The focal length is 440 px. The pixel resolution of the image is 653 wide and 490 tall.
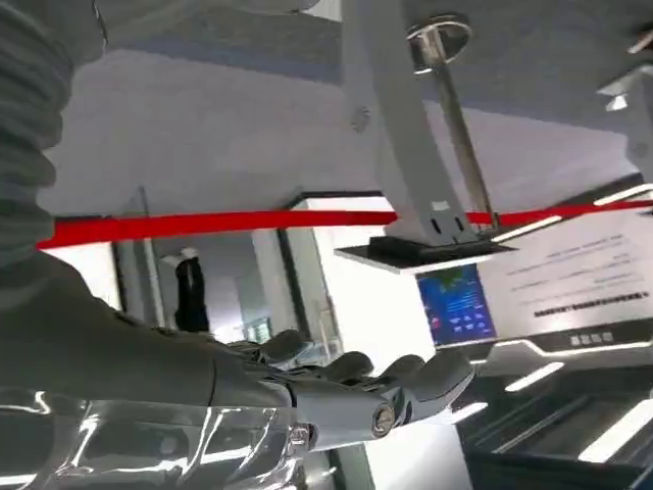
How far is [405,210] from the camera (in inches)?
50.23

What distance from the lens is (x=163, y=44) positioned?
1.67 metres

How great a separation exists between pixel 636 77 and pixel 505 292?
4573 millimetres

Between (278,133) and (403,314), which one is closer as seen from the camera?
(278,133)

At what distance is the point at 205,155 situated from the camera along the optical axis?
258.7 centimetres

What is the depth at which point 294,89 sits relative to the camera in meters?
2.13

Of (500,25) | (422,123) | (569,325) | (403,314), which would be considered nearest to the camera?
(422,123)

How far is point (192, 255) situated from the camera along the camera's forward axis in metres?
4.49

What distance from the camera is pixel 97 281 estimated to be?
9.672ft

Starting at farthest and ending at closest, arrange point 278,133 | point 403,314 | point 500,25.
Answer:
point 403,314 > point 278,133 > point 500,25

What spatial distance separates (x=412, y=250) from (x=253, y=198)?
7.764ft

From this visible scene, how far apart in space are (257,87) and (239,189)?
3.974 ft

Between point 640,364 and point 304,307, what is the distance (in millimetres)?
4986

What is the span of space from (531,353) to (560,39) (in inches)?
219.28

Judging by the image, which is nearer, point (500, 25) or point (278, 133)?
point (500, 25)

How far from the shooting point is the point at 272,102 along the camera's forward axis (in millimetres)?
2207

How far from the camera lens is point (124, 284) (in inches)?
119.57

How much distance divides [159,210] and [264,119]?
1274 mm

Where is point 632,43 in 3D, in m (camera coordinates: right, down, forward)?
(1.673, -1.106, 2.302)

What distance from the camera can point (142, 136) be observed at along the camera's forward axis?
7.346 ft

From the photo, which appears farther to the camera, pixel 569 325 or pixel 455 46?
pixel 569 325

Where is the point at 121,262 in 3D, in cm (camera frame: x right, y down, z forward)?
(-138.3, 12.2, 307.7)

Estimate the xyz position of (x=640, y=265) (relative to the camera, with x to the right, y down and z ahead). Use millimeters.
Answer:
(4247, 283, 5676)
